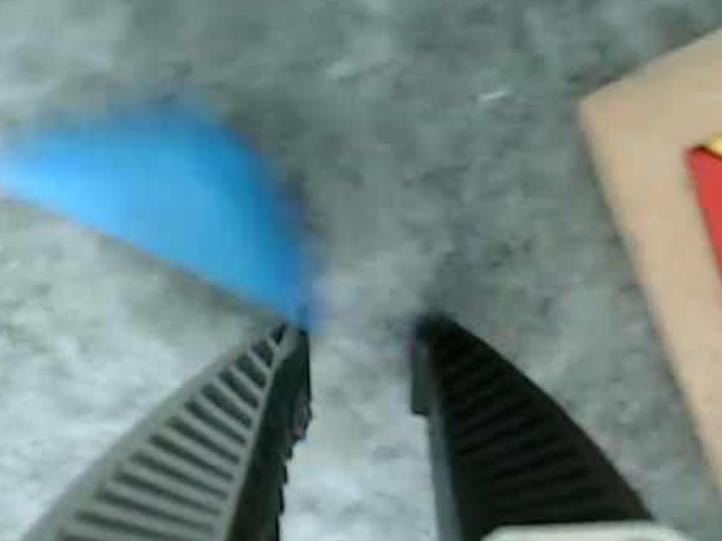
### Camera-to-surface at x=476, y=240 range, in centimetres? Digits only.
11.2

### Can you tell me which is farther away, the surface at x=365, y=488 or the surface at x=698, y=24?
surface at x=365, y=488

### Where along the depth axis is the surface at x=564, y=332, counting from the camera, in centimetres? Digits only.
12.2

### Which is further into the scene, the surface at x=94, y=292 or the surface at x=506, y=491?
surface at x=94, y=292

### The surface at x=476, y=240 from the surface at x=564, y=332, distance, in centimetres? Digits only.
2.5

